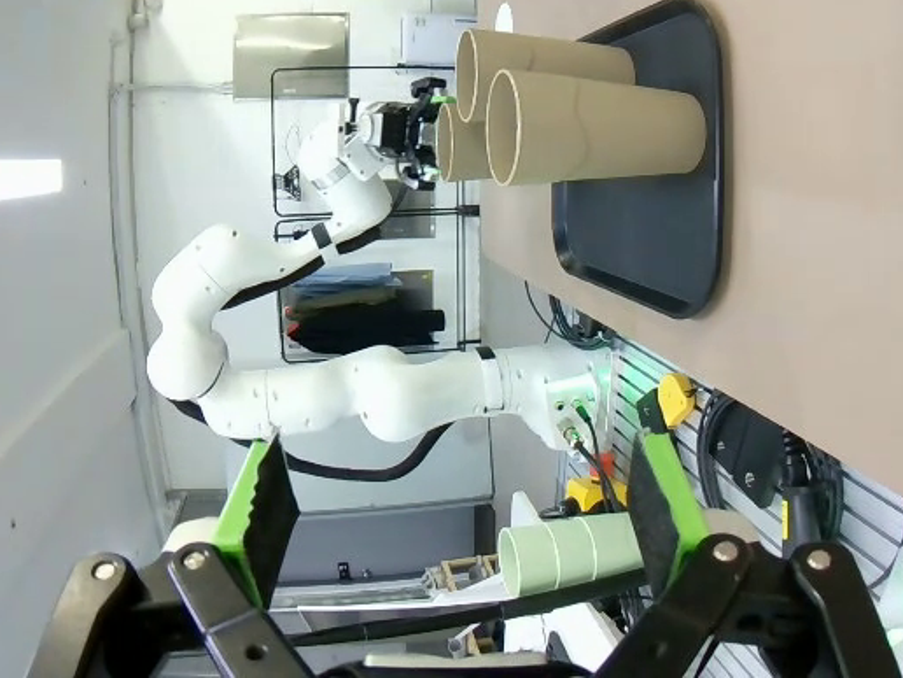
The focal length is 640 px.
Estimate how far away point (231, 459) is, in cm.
436.3
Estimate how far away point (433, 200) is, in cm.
423.5
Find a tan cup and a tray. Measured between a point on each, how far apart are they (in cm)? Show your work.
Tan cup: at (553, 127), depth: about 42.4 cm
Tray: at (643, 235), depth: about 57.2 cm
Gap across the image: about 12.6 cm
Depth gap = 57.2 - 42.4 = 14.8 cm
Straight-line distance = sqrt(gap across the image^2 + depth gap^2) = sqrt(12.6^2 + 14.8^2) = 19.4 cm
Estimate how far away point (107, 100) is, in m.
3.541
